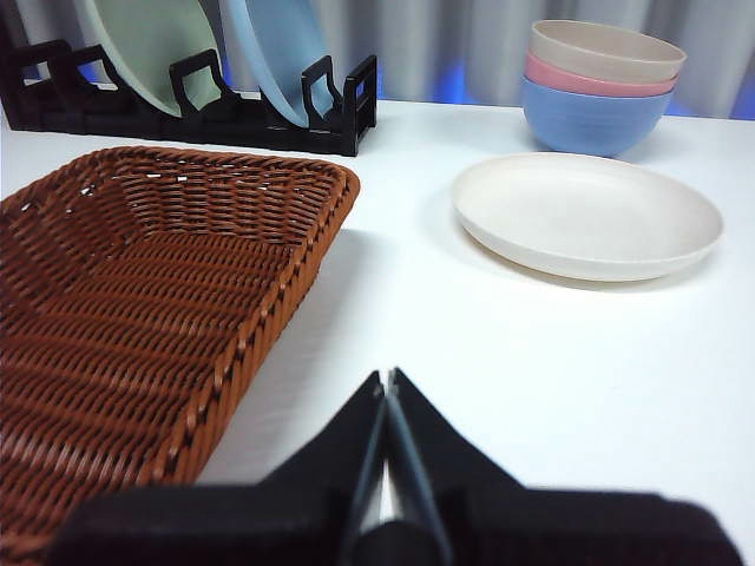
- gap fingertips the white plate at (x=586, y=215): 14.5 inches
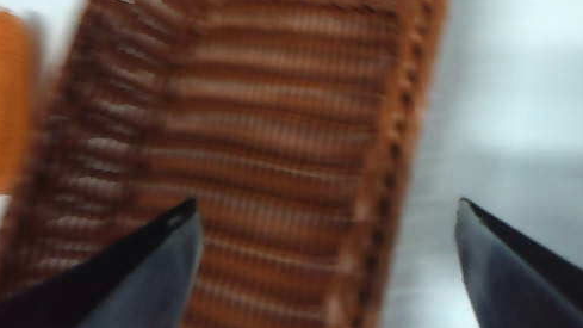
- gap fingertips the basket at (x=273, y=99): 7.3 inches
